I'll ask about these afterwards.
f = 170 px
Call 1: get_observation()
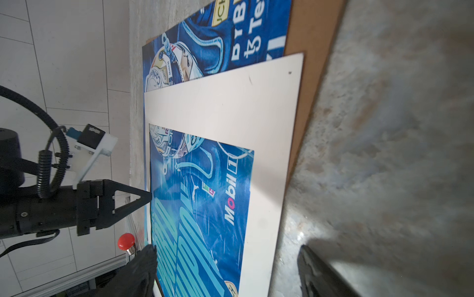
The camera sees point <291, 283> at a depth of 10.1 cm.
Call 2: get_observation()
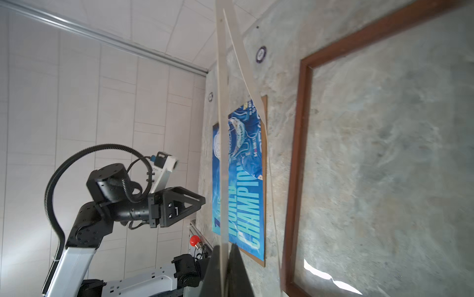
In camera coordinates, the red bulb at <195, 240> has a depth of 73.3 cm.
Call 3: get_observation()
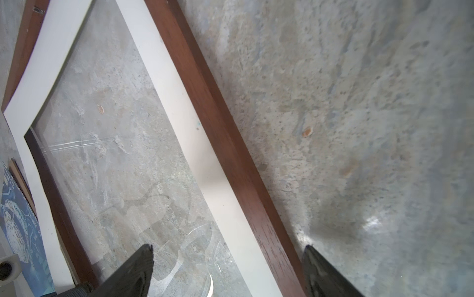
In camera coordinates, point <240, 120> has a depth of 11.3 cm.
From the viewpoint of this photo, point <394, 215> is 8.6 cm away.
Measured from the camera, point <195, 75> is 11.2 cm away.
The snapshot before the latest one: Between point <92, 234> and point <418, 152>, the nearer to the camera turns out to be point <418, 152>.
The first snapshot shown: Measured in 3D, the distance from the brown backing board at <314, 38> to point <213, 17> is 9.6 cm.
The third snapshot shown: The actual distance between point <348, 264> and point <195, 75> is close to 14.7 cm.
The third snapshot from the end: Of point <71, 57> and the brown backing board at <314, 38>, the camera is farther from point <71, 57>.
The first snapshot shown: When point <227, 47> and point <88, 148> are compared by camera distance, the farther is point <88, 148>.
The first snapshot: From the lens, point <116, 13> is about 40.5 cm away.
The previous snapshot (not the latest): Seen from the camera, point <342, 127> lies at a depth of 27.3 cm.
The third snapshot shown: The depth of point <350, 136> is 8.8 cm.
